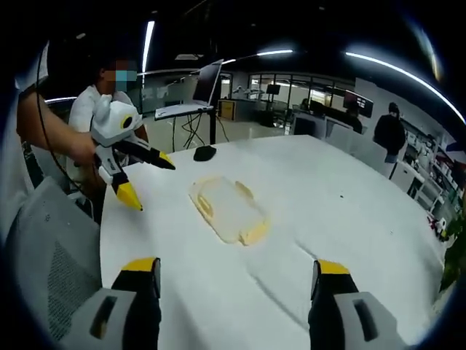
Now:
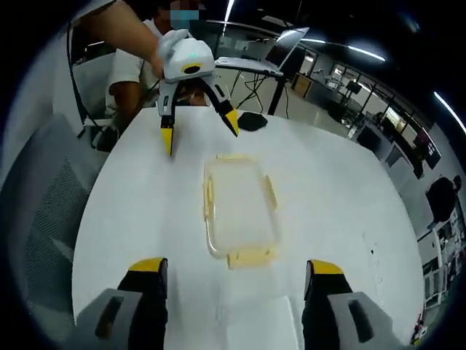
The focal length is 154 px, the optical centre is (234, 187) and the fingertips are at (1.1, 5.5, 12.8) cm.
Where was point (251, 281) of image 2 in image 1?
[265, 246]
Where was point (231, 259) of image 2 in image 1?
[244, 238]
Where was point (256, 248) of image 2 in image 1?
[256, 225]
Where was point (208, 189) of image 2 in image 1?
[202, 203]
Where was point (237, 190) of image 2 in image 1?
[221, 198]
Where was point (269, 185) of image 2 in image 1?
[241, 186]
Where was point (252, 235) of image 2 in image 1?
[247, 219]
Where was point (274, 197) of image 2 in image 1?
[249, 192]
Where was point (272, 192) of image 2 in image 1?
[246, 188]
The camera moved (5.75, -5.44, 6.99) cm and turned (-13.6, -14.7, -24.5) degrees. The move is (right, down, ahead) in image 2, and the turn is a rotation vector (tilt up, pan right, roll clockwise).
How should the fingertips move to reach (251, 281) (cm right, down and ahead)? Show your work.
In image 1: (265, 246)
Lens distortion: too large to triangulate
Estimated depth ≈ 17.6 cm
Right of the camera ≈ 2.3 cm
Down from the camera ≈ 12.5 cm
From the fingertips = (right, down, depth) - fingertips = (2.3, 12.5, 17.6) - (1.1, 5.5, 12.8) = (1.2, 7.0, 4.8) cm
Would the fingertips close on that exact spot? no
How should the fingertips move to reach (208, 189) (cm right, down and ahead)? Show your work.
In image 1: (202, 203)
Lens distortion: small
Without the rotation = (202, 203) rotated by (13.6, 14.7, 24.5) degrees = (245, 161)
Shift in x = 245 - 208 = 37 px
Pixels from centre = 245 - 234 = 11 px
Depth = (focal length * move right - pixels from centre * move ahead) / shift = (154 * 5.75 - 11 * 6.99) / 37 = (885.5 - 76.89) / 37 = 808.61 / 37 = 21.9 cm
Right of the camera = (x - centre x) * depth / focal length = (208 - 234) * 21.9 / 154 = -3.7 cm
Down from the camera = (y - centre y) * depth / focal length = (189 - 187) * 21.9 / 154 = 0.3 cm
From the fingertips = (right, down, depth) - fingertips = (-3.7, 0.3, 21.9) - (1.1, 5.5, 12.8) = (-4.8, -5.2, 9.1) cm
Would the fingertips close on that exact spot? no
